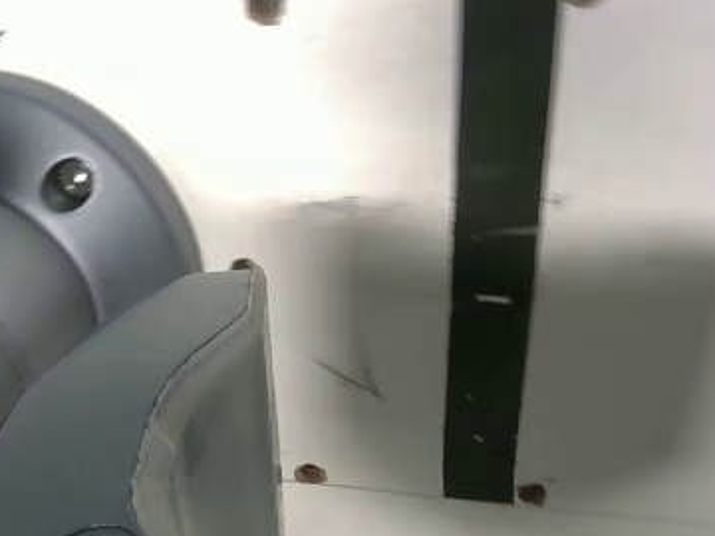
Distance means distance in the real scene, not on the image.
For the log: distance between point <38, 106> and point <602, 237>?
Roughly 13.3 cm.

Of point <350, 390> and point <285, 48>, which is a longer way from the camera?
Point <350, 390>.

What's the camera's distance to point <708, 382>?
Roughly 19.9 cm.

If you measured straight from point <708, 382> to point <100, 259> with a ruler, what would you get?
Roughly 15.2 cm.

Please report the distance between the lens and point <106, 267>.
Roughly 18.6 cm.

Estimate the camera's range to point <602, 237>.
Roughly 18.5 cm.

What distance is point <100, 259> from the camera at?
Roughly 18.5 cm.

